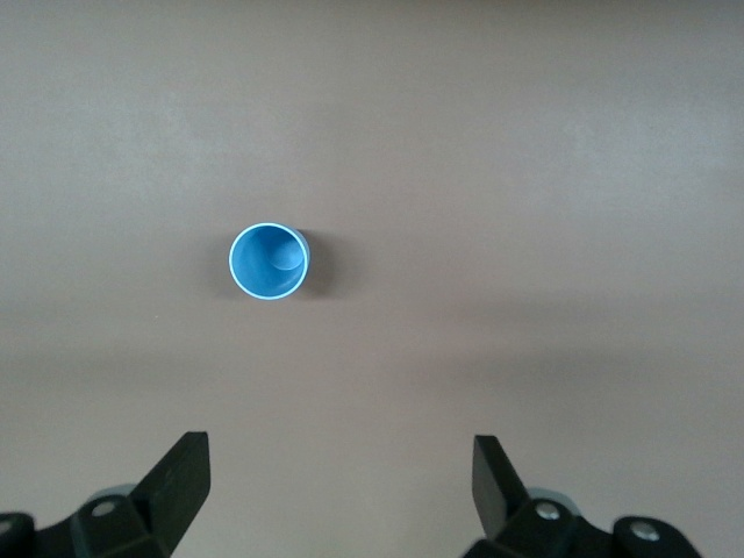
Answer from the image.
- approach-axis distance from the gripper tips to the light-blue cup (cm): 40
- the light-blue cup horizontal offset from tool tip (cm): 12 left
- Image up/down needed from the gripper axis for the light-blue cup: up
